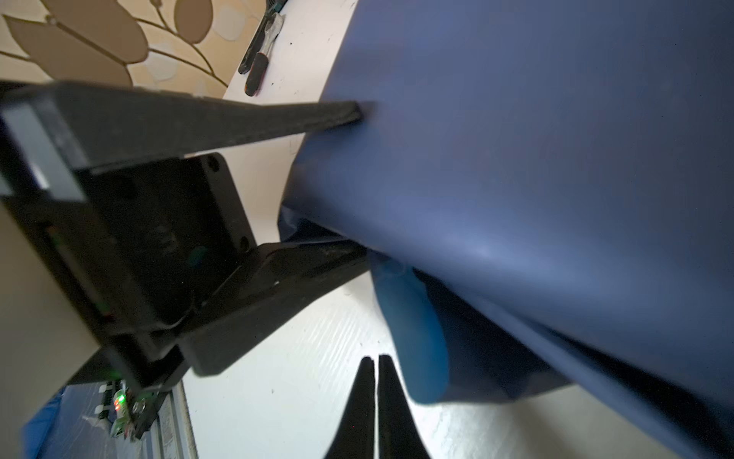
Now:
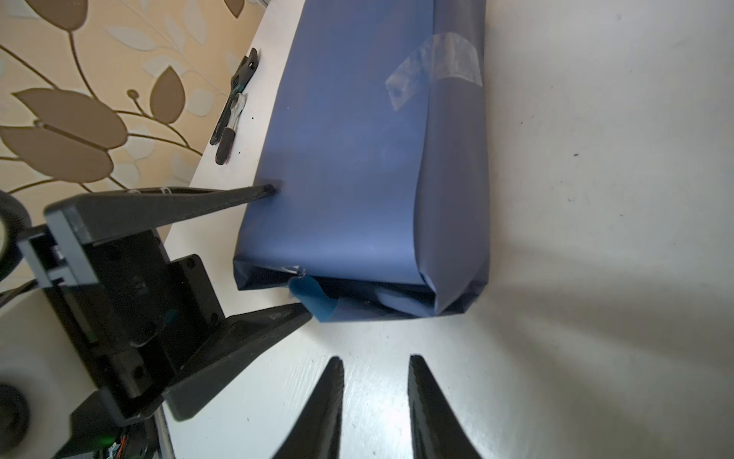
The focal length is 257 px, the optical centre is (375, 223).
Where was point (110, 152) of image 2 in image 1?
[129, 67]
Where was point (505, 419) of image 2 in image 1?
out of view
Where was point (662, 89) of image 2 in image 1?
out of view
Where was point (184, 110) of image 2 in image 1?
[211, 30]
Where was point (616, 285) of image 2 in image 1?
out of view
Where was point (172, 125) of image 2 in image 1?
[197, 46]
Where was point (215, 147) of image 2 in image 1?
[244, 76]
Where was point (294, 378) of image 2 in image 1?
[335, 360]
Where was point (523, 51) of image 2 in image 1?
out of view
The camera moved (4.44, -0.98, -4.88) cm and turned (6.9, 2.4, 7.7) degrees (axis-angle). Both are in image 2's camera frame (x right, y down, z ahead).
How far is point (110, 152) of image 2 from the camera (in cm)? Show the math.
Match in image 1: (129, 67)
Lens distortion: small, but non-square pixels can throw off triangulation
Depth by eye ≈ 51.3 cm
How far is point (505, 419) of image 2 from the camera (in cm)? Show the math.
Match in image 1: out of view, so can't triangulate
Depth by eye ≈ 11.5 cm
